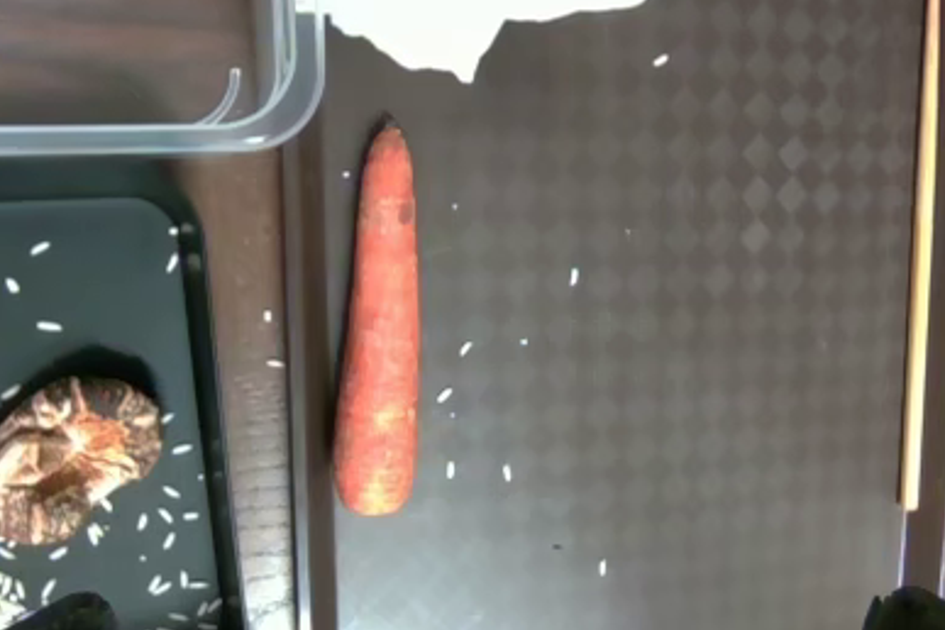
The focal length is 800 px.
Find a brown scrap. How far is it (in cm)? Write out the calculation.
Position in the image: (52, 462)
Edges: (12, 411), (93, 509)
Apparent size = √((93 − 12)² + (509 − 411)²) = 127 px
Actual size ≈ 4.0 cm
Depth = focal length × actual size ÷ apparent size = 800 × 4.0 ÷ 127 = 25.2 cm
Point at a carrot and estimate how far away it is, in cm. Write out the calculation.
Position in the image: (379, 313)
Edges: (371, 513), (396, 126)
Apparent size = √((396 − 371)² + (513 − 126)²) = 388 px
Actual size ≈ 13.8 cm
Depth = focal length × actual size ÷ apparent size = 800 × 13.8 ÷ 388 = 28.5 cm
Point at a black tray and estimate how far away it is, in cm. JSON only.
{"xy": [76, 255], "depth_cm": 25.9}
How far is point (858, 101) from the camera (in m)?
0.35
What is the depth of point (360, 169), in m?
0.28
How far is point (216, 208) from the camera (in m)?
0.27
